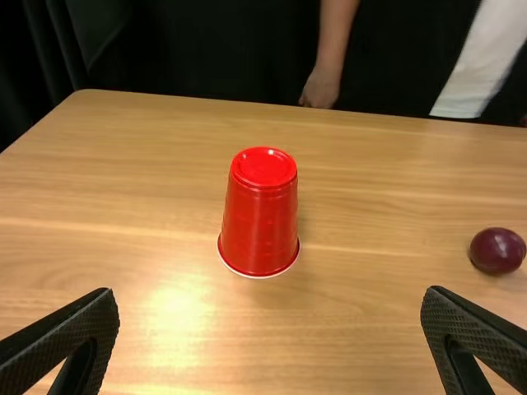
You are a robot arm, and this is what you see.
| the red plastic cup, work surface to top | 11 centimeters |
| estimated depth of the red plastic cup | 31 centimeters |
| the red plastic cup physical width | 7 centimeters |
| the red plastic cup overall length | 13 centimeters |
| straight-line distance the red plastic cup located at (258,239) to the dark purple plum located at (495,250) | 26 centimeters |
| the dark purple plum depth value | 34 centimeters |
